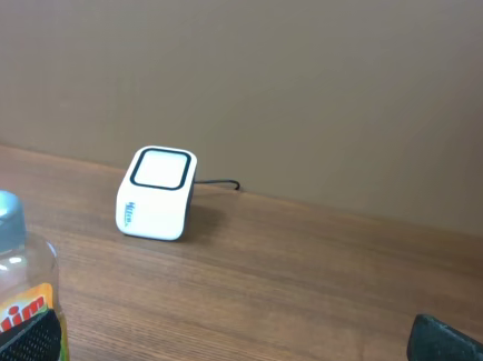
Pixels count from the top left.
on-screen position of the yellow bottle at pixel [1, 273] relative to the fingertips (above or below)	Above
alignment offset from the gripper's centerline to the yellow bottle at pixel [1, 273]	Left: 12.8 cm and down: 4.8 cm
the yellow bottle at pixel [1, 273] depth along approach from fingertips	8.9 cm
